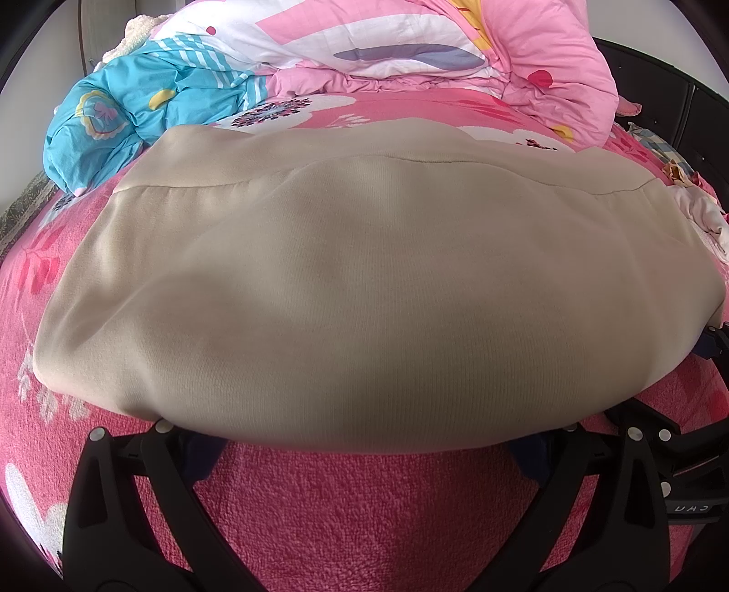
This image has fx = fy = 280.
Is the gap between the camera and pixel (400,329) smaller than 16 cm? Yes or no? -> yes
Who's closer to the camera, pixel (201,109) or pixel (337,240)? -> Pixel (337,240), by the look of it.
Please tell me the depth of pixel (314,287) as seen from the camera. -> About 7.9 cm from the camera.
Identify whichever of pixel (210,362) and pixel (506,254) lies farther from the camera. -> Pixel (506,254) is more distant.
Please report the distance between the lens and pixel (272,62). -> Its depth is about 48.8 cm.
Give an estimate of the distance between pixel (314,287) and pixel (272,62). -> I get 73.3 cm.
